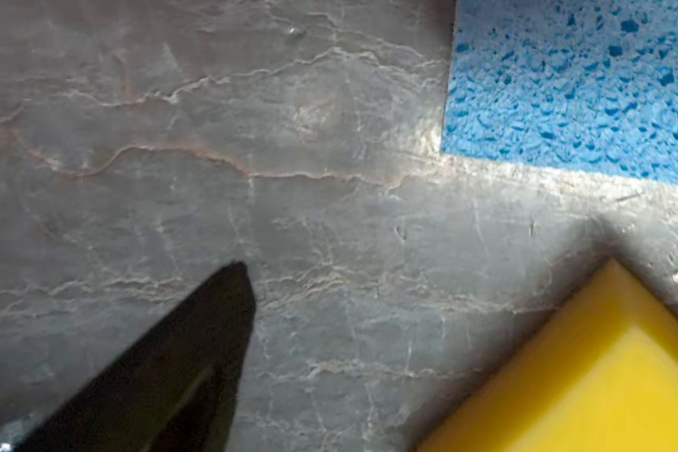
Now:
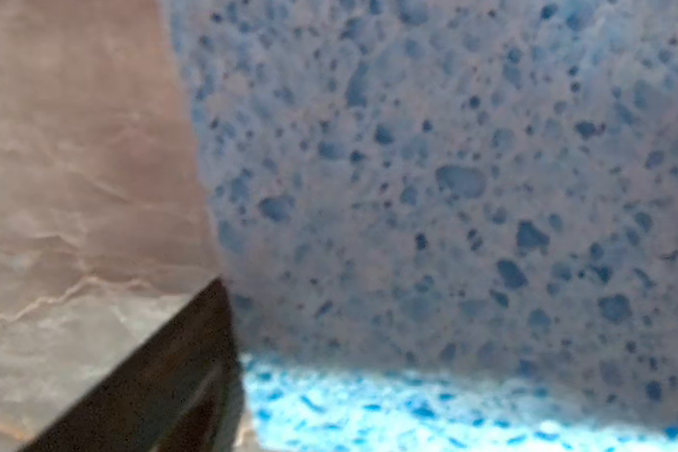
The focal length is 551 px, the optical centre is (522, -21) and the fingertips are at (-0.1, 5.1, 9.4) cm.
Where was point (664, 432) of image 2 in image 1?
out of view
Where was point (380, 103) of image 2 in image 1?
out of view
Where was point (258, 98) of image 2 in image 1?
out of view
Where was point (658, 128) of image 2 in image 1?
out of view
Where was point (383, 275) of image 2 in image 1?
[545, 40]
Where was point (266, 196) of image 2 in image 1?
out of view
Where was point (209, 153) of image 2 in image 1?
out of view
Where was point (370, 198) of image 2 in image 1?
out of view
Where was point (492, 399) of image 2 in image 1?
[588, 129]
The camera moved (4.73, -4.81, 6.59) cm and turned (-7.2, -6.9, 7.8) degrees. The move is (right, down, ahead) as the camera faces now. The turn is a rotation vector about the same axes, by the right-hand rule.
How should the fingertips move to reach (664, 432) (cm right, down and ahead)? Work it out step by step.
Match in image 1: out of view, so can't triangulate
Estimated depth ≈ 8.9 cm
Right of the camera ≈ 2.3 cm
Down from the camera ≈ 6.9 cm
Offset = (right, down, depth) - fingertips = (2.3, 6.9, 8.9) - (-0.1, 5.1, 9.4) = (2.4, 1.8, -0.5) cm
If I closed now, would that point be between the fingertips? maybe
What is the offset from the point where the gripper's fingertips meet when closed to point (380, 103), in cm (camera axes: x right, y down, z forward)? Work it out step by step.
Match in image 1: out of view, so can't triangulate
Estimated depth ≈ 7.5 cm
Right of the camera = (x - centre x) * depth / focal length = (380 - 522) * 7.5 / 551 = -1.9 cm
Down from the camera = (y - centre y) * depth / focal length = (103 - (-21)) * 7.5 / 551 = 1.7 cm
Offset = (right, down, depth) - fingertips = (-1.9, 1.7, 7.5) - (-0.1, 5.1, 9.4) = (-1.8, -3.4, -1.9) cm
If I closed now, would that point be between the fingertips? no
